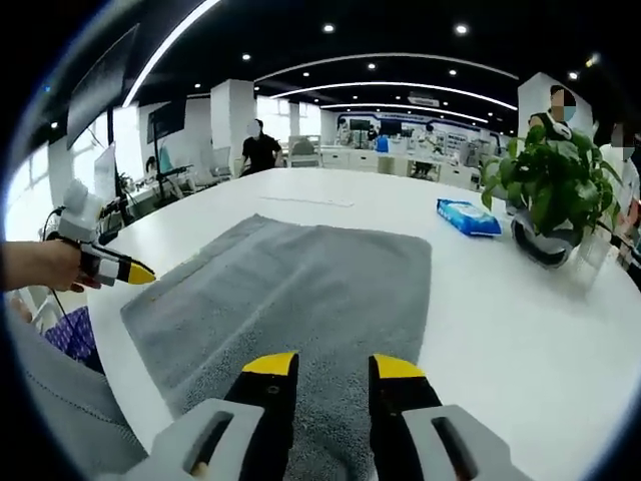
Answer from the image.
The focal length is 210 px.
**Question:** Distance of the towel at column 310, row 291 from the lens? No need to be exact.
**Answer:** The depth is 24 cm.

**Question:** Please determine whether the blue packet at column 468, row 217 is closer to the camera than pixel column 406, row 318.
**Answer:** No

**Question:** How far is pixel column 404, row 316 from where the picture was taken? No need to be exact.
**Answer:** I'd say 20 cm.

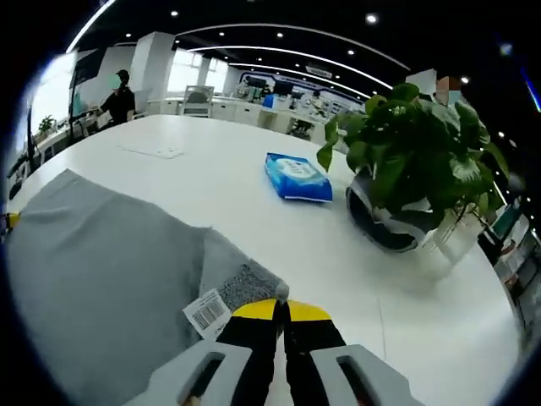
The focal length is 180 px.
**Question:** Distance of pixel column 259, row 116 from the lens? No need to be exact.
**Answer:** The depth is 226 cm.

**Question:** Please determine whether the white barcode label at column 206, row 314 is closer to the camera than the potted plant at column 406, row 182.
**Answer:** Yes

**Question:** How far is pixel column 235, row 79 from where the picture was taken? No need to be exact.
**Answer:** I'd say 501 cm.

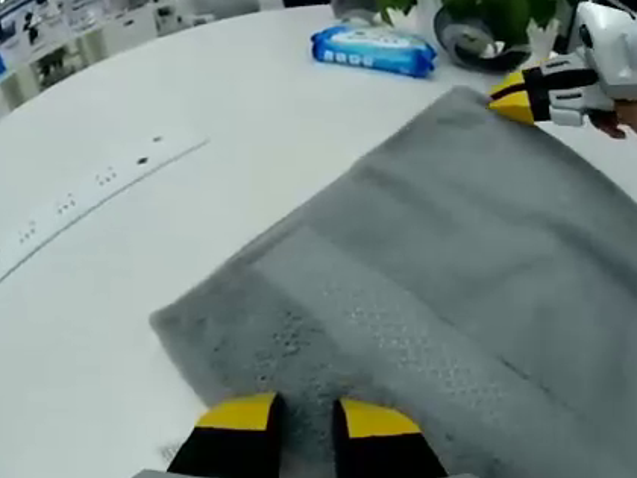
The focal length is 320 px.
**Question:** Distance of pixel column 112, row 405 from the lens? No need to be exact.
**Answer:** The depth is 11 cm.

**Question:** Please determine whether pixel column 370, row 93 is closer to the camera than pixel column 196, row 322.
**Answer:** No

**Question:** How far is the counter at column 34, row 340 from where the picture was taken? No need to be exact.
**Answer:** I'd say 12 cm.

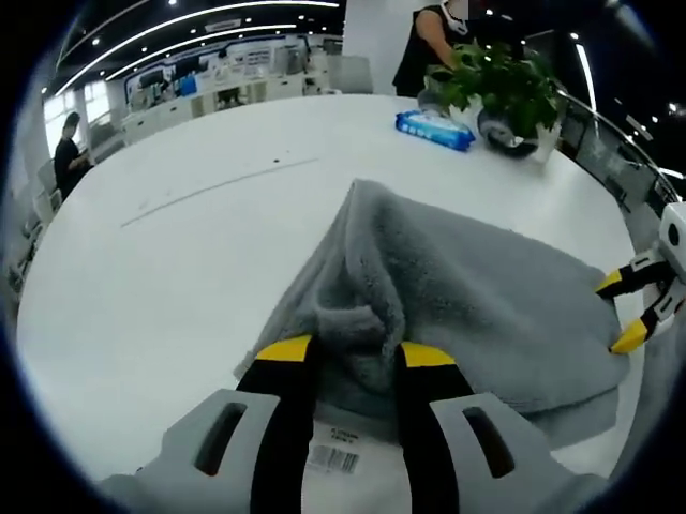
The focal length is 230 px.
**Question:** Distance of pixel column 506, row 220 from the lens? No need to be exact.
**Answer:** The depth is 23 cm.

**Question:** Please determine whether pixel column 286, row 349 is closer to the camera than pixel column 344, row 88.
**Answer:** Yes

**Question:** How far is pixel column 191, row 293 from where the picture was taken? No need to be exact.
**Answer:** I'd say 13 cm.

